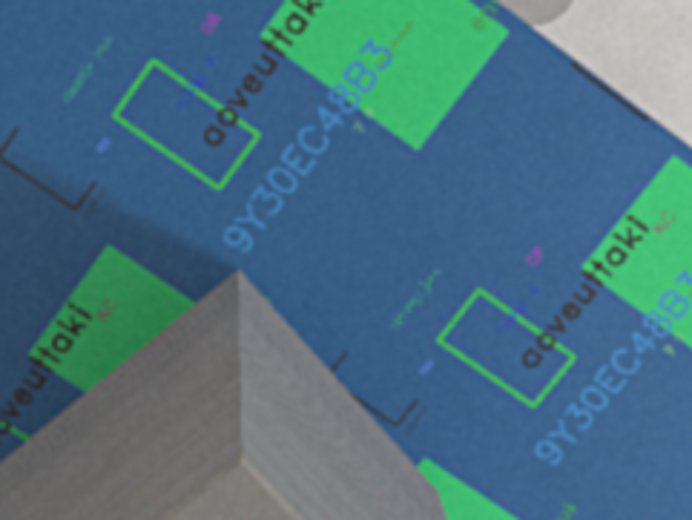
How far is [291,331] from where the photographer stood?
0.206m

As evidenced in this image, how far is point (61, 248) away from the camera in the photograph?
20.1cm

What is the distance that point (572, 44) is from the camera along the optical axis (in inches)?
8.20

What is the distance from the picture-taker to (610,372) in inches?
8.53

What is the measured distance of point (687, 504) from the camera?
0.742 feet

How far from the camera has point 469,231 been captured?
20.6 cm

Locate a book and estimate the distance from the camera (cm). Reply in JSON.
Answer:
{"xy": [383, 216], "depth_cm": 20.4}
